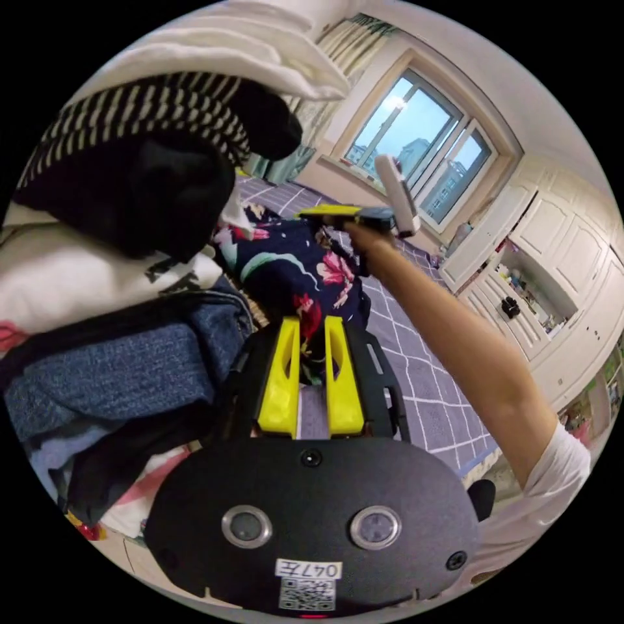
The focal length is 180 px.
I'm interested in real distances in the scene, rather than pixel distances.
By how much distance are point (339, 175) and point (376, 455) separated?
6.712ft

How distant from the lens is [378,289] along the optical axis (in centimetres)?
80.3

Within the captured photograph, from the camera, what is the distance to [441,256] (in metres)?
1.879

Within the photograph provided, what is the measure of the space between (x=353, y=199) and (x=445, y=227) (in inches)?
48.47

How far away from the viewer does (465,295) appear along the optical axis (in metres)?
1.495

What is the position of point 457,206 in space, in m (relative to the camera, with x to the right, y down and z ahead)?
(1.728, -1.320, 1.539)

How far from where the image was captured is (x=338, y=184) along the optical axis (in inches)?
60.73

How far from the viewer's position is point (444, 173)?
4.498ft

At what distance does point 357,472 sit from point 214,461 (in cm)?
4.4

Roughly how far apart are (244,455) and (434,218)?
2.585 metres

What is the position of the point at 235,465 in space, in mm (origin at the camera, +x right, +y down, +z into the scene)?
(-24, 45, 42)

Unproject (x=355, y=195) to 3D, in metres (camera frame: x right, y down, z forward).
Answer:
(0.419, -1.218, 1.589)

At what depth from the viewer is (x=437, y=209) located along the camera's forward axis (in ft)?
5.488

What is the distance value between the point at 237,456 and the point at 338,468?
0.031 meters

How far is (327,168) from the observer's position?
4.788 feet

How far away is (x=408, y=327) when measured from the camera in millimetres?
728

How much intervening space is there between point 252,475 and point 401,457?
0.046 meters

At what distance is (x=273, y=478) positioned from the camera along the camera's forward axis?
0.130 ft
